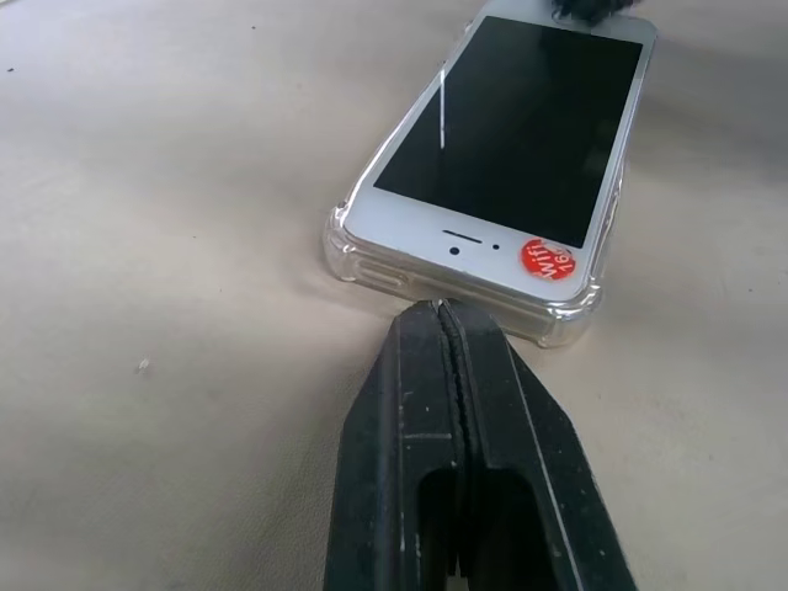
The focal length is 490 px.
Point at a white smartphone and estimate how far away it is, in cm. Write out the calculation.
Location: (488, 187)
Edges: (410, 110), (619, 167)
Size in the image = √((619 - 410)² + (167 - 110)²) = 217 px
Actual size ≈ 5.7 cm
Distance from the camera = focal length · actual size / size in the image = 490 · 5.7 / 217 = 12.9 cm
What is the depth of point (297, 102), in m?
0.147
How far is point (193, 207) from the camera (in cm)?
12.2
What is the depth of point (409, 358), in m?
0.070
